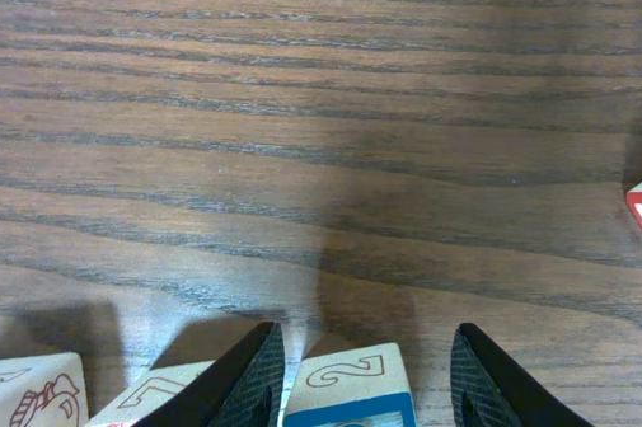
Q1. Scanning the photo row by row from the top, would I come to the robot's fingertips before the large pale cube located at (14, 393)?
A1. yes

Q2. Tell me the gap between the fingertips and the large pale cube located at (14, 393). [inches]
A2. 3.3 inches

